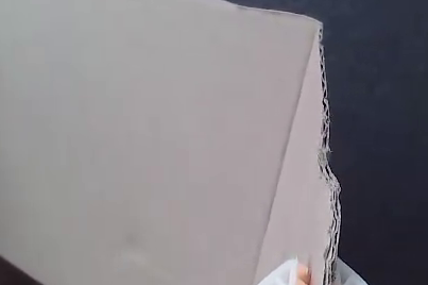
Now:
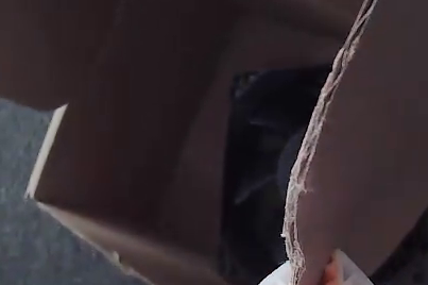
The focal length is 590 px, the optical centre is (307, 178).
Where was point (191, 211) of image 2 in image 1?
out of view
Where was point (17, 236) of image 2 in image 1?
out of view
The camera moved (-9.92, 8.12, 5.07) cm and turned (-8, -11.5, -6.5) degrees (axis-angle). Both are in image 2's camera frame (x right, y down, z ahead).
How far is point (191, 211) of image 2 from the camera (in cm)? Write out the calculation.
In image 1: out of view, so can't triangulate
Depth by eye ≈ 30.1 cm
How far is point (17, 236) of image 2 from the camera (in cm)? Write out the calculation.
In image 1: out of view, so can't triangulate
Depth by eye ≈ 34.3 cm
